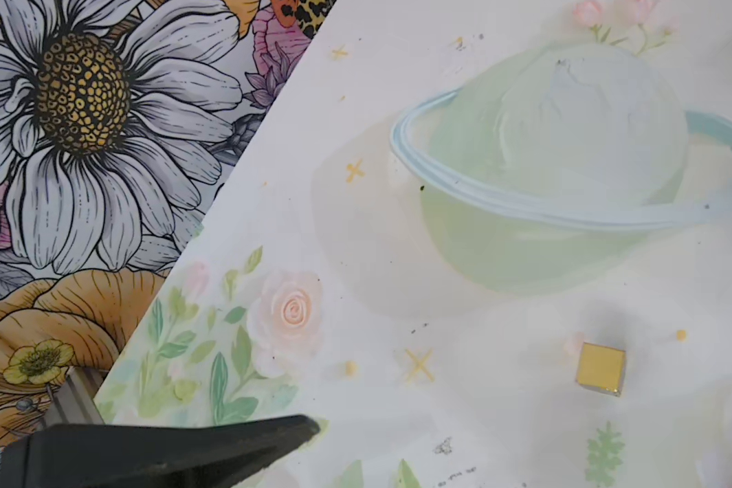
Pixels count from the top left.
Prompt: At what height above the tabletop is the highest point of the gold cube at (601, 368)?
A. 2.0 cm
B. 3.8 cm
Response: B

